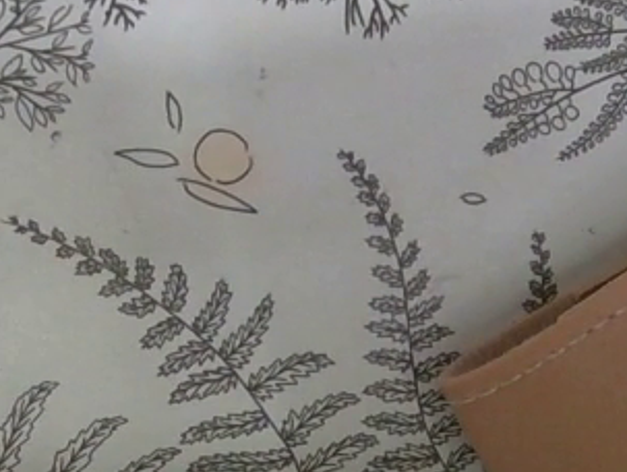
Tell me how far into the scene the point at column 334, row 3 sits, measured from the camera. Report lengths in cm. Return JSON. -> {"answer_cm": 10.7}
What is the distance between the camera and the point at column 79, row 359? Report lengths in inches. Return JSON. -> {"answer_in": 4.0}
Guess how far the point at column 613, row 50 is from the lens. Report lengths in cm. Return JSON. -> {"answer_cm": 11.1}
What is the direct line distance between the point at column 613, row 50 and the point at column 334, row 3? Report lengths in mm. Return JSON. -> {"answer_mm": 39}
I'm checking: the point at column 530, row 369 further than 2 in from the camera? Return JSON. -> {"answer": true}
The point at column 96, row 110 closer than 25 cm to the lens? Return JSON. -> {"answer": true}
